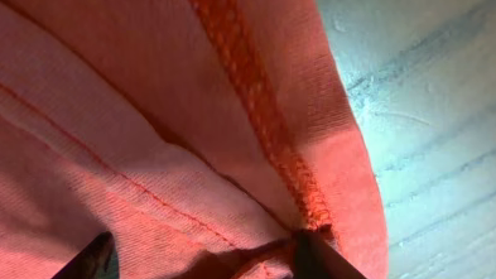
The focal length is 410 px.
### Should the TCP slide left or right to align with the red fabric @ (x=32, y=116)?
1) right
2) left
2) left

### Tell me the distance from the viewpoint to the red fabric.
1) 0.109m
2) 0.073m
2) 0.073m

